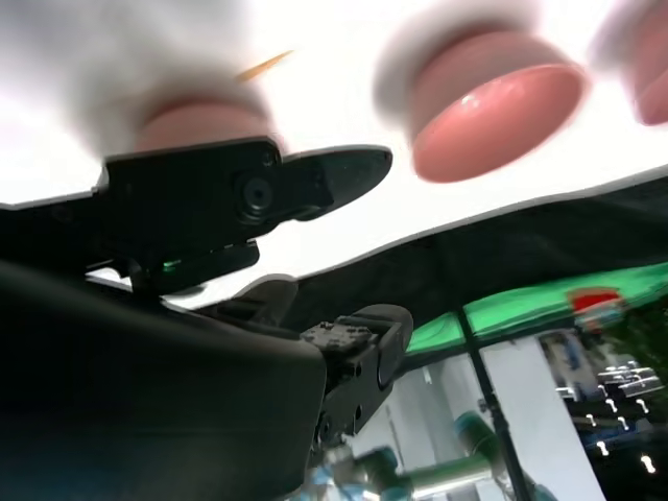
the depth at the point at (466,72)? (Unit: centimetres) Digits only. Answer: 25.9
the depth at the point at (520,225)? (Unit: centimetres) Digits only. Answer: 83.7
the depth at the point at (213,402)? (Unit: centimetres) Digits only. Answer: 6.5
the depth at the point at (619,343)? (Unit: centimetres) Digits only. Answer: 276.1
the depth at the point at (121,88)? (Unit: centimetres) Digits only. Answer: 23.1
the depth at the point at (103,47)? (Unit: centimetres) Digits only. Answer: 20.6
